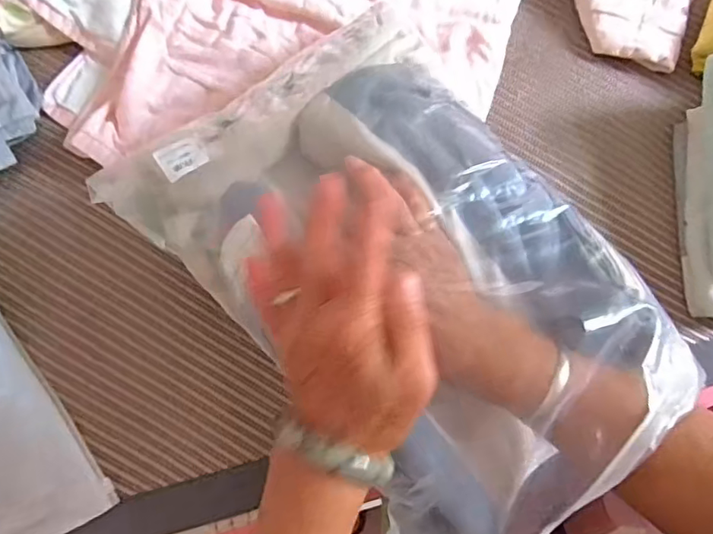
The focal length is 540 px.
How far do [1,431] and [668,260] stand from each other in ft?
2.010

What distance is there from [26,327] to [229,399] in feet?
0.645

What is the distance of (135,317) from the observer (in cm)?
52.5

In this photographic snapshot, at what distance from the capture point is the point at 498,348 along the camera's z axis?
0.335m

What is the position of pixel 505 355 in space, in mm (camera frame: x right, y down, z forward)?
(94, 56, 331)

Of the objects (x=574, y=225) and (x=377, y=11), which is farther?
(x=377, y=11)

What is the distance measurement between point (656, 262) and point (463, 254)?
0.245 metres

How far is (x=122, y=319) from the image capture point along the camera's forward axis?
0.525 meters

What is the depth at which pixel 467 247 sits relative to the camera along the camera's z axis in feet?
1.229

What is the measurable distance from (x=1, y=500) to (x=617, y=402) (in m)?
0.476

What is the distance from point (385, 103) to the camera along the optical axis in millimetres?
400

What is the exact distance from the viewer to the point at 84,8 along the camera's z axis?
55.6 cm

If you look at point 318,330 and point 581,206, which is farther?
point 581,206

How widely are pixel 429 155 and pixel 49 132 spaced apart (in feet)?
1.290

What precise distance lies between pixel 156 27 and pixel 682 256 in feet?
1.796

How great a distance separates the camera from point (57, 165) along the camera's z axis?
0.555 m

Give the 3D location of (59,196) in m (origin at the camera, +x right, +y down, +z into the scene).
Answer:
(-0.283, -0.067, 0.551)

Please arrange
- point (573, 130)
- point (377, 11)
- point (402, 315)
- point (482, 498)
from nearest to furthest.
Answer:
point (402, 315) → point (482, 498) → point (377, 11) → point (573, 130)

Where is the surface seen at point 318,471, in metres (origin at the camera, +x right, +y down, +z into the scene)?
(-0.018, 0.104, 0.274)

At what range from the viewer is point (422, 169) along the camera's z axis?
0.377 m

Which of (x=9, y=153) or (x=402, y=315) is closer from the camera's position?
(x=402, y=315)

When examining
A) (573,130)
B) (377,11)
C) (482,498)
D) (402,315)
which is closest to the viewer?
(402,315)

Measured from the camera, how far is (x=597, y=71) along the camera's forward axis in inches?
21.28
